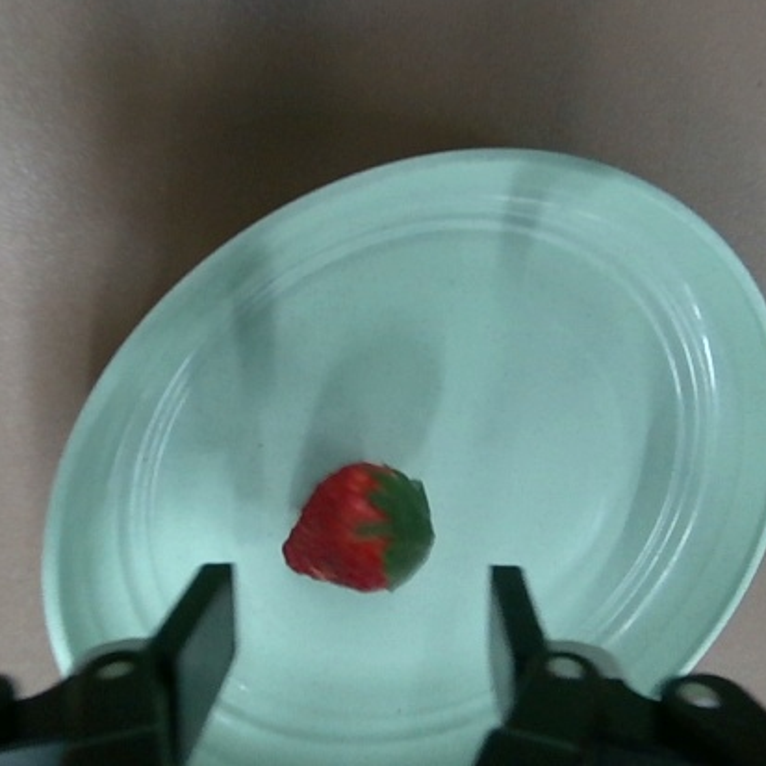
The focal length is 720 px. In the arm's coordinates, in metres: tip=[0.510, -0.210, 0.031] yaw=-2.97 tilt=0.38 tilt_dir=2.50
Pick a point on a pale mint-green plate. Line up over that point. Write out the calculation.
Pale mint-green plate: at (518, 329)
Going straight down, the gripper lands at: (352, 573)
Offset right in the picture ≈ 0.053 m
Offset up in the picture ≈ 0.047 m
Picture right, in the arm's axes = (cos(yaw), sin(yaw)) = (cos(-2.97), sin(-2.97)) = (-0.985, -0.171)
Picture up, in the arm's axes = (-sin(yaw), cos(yaw)) = (0.171, -0.985)
Move = offset right × picture right + offset up × picture up = 0.053 × (-0.985, -0.171) + 0.047 × (0.171, -0.985) = (-0.044, -0.055) m
New position = tip + move = (0.510, -0.210) + (-0.044, -0.055) = (0.466, -0.265) m
Distance to move = √((-0.044)² + (-0.055)²) = 0.070 m
Lined up before moving (within 0.02 m)? 0.070 ≥ 0.02, so no
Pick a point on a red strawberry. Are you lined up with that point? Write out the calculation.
Red strawberry: at (360, 535)
Going straight down, the gripper lands at: (352, 573)
Offset right in the picture ≈ 0.003 m
Offset up in the picture ≈ 0.009 m
Picture right, in the arm's axes = (cos(yaw), sin(yaw)) = (cos(-2.97), sin(-2.97)) = (-0.985, -0.171)
Picture up, in the arm's axes = (-sin(yaw), cos(yaw)) = (0.171, -0.985)
Move = offset right × picture right + offset up × picture up = 0.003 × (-0.985, -0.171) + 0.009 × (0.171, -0.985) = (-0.001, -0.009) m
New position = tip + move = (0.510, -0.210) + (-0.001, -0.009) = (0.509, -0.219) m
Distance to move = √((-0.001)² + (-0.009)²) = 0.009 m
Lined up (within 0.02 m)? 0.009 < 0.02, so yes
